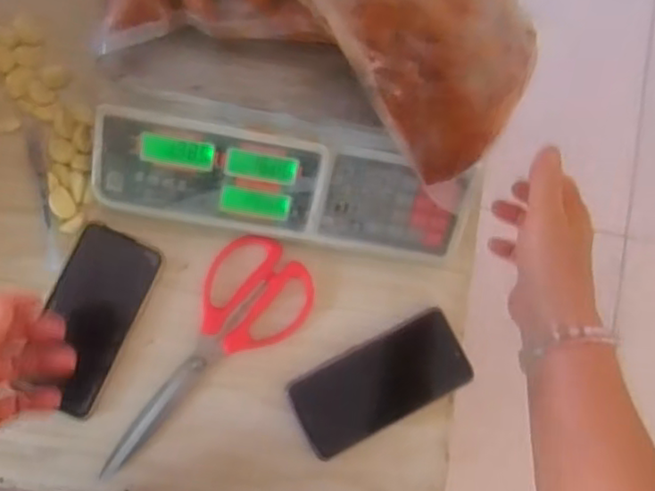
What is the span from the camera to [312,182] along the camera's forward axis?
58.0cm

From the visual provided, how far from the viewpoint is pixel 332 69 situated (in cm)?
54.6

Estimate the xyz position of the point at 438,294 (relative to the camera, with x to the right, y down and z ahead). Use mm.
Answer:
(103, 47, 652)

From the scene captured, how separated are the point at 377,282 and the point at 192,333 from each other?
17.9 centimetres

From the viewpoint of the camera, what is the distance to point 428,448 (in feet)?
2.09

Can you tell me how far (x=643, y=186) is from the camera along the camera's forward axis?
159.8 centimetres

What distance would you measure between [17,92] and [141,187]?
153mm

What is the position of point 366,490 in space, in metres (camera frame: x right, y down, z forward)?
(0.033, 0.227, 0.622)

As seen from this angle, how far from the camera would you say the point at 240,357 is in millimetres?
604

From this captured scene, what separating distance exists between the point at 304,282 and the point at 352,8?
260 mm

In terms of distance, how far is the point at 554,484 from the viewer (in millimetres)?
424

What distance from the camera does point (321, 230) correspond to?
602 millimetres

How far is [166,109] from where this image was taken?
21.15 inches

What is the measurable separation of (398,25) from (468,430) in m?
1.00

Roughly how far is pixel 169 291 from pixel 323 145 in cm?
19.2

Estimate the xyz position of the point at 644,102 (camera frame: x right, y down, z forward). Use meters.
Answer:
(0.745, -0.339, 1.673)

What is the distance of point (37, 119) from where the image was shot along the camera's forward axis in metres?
0.60

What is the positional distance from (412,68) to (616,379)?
24.1 centimetres
